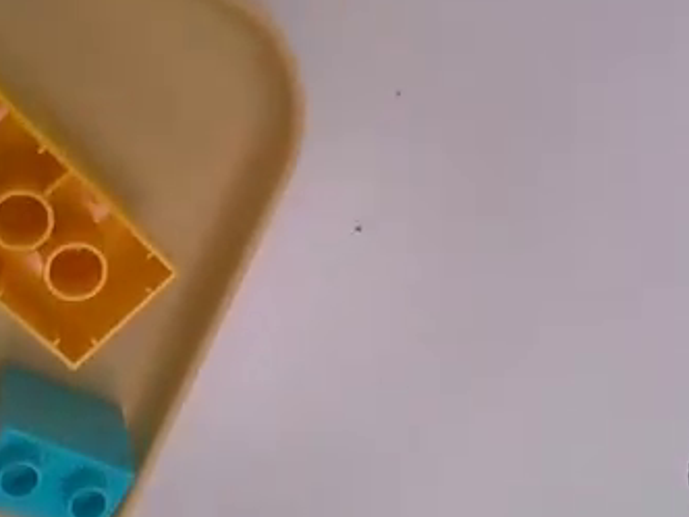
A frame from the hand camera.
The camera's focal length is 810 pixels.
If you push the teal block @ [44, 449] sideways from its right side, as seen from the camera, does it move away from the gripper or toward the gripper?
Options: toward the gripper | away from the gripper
away from the gripper

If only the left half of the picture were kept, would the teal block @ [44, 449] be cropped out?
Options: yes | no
no

